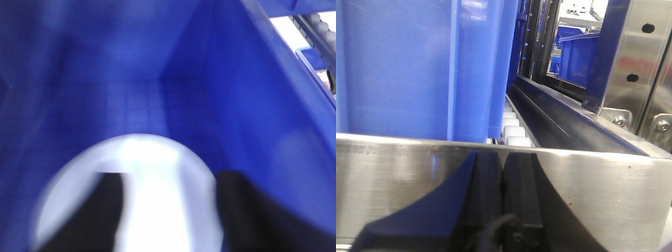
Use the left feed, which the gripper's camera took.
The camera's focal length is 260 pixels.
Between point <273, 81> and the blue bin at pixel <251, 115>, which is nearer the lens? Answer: point <273, 81>
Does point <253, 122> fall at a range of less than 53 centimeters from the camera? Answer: yes
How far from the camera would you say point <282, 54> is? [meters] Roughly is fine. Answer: about 0.21 meters
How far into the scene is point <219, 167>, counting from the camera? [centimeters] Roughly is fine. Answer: about 34 centimeters
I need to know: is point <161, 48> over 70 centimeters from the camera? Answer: no
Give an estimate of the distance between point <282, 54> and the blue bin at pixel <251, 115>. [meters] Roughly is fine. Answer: about 0.07 meters
